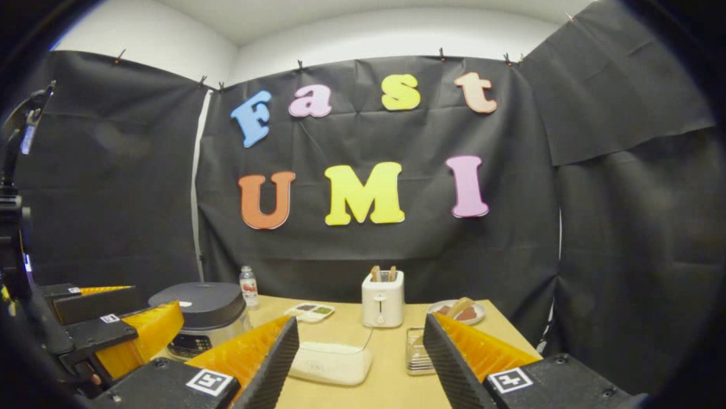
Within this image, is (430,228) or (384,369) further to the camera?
(430,228)

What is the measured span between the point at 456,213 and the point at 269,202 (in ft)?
2.911

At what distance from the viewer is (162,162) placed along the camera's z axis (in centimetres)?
101.6

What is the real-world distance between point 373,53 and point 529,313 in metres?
1.887

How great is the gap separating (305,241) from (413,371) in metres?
0.825

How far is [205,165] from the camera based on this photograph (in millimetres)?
1286

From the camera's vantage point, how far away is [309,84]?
4.192 ft

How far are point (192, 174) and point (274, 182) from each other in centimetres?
57.8

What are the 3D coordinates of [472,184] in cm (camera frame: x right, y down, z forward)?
(48.6, -10.8, 104.1)

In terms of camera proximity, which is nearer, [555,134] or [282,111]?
[555,134]

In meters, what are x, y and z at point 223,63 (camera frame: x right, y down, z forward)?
(-1.186, -1.415, 1.601)

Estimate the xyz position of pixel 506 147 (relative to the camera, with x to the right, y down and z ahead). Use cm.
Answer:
(68.8, -32.0, 103.7)

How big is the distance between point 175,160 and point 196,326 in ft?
3.898

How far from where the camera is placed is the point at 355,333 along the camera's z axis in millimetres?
678

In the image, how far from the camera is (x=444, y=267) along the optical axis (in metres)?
1.021

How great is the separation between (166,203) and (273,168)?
0.630 metres

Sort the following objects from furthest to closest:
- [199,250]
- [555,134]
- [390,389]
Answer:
[199,250] → [555,134] → [390,389]

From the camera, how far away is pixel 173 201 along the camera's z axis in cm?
106.0

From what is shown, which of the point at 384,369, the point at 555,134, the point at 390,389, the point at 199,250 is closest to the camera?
the point at 390,389

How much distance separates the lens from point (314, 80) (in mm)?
1276

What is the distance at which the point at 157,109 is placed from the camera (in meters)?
0.982

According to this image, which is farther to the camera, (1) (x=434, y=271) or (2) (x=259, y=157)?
(2) (x=259, y=157)

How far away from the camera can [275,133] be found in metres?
1.251
